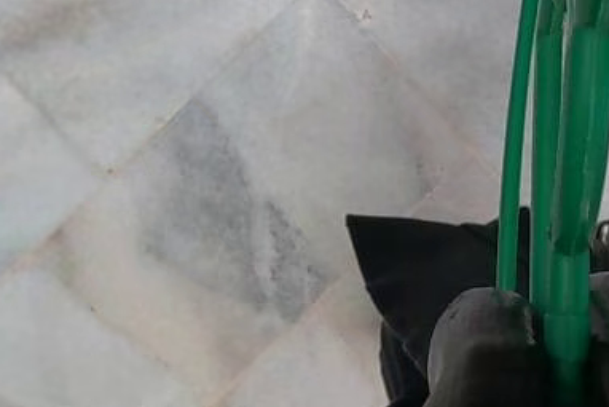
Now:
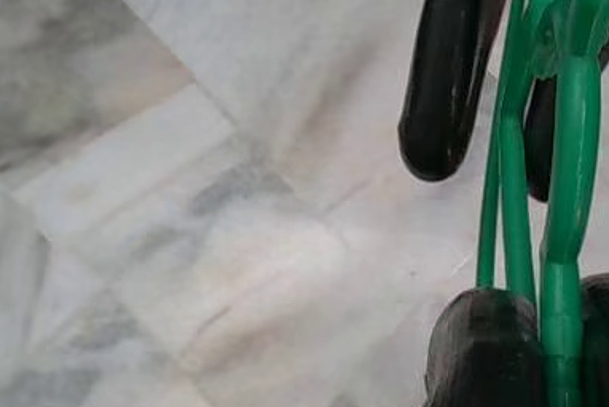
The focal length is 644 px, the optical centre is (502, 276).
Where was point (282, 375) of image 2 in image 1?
[117, 65]
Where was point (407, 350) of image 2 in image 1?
[280, 51]
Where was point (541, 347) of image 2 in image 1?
on the gripper
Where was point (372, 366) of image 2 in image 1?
[235, 66]
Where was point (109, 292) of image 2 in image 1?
out of view
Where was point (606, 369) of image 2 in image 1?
on the gripper
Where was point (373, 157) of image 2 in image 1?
out of view
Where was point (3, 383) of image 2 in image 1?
out of view
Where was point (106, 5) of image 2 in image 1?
out of view
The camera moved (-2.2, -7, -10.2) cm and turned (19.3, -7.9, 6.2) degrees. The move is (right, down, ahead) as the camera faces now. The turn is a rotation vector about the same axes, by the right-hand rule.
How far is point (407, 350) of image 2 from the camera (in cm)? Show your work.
In image 1: (280, 51)
Lens distortion: small
With the camera's turn undone = (280, 51) rotated by (-19.3, 7.9, -6.2) degrees = (375, 298)
Shift in y = 298 - 350 = -52 px
Pixels from centre = 298 - 276 = 22 px
Depth = (focal length * move down - pixels from centre * move ahead) / shift = (644 * (-7) - 22 * (-10.2)) / (-52) = (-4508 - (-224.4)) / (-52) = -4283.6 / (-52) = 82.4 cm
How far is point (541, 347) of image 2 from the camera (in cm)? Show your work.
In image 1: it moves with the camera, so can't triangulate
Depth: about 7.5 cm
